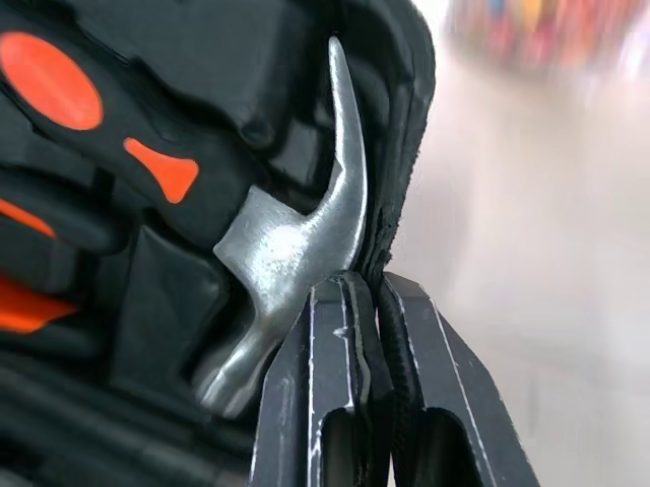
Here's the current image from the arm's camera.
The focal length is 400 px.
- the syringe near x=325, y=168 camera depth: not visible
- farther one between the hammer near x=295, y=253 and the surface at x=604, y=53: the surface at x=604, y=53
